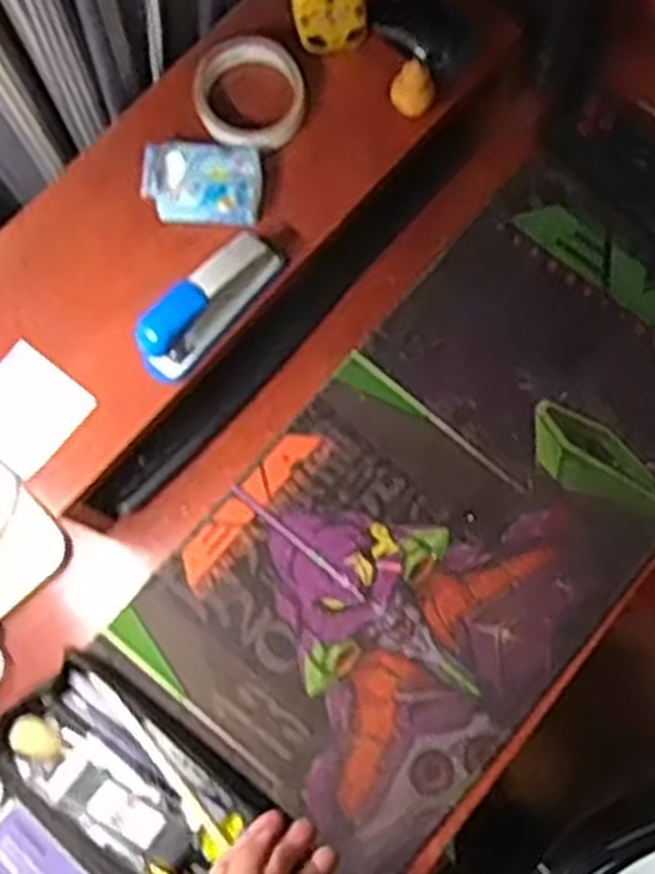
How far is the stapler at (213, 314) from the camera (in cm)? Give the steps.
Edges: (260, 238), (145, 368)
Real size ≈ 12.7 cm
Size in the image = √((260 − 145)² + (368 − 238)²) = 174 px
Focal length ≈ 1000 px
Depth = focal length × real size / size in the image = 1000 × 12.7 / 174 = 73.0 cm
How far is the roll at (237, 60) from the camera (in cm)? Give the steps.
Edges: (259, 35), (259, 150)
Real size ≈ 9.0 cm
Size in the image = 150 − 35 = 115 px
Depth = focal length × real size / size in the image = 1000 × 9.0 / 115 = 78.3 cm
